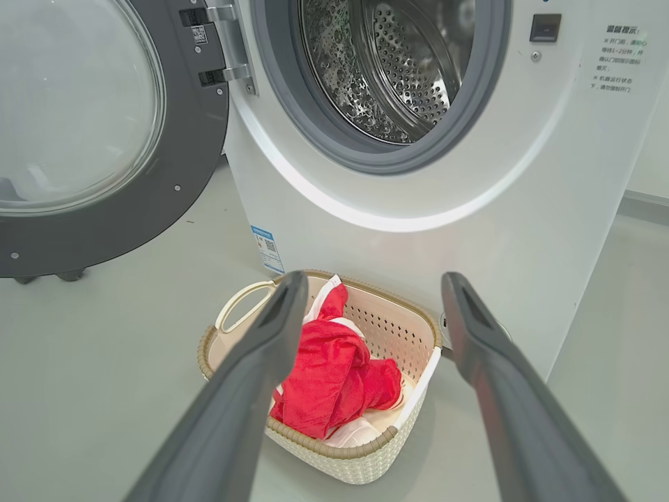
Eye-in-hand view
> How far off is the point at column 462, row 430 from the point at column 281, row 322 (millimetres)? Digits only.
479
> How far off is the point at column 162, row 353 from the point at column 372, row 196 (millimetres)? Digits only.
499
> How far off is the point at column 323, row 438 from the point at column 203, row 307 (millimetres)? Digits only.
453
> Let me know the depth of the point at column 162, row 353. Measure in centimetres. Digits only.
66.5
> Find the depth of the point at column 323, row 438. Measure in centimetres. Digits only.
41.5
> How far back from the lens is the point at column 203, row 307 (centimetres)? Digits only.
76.2
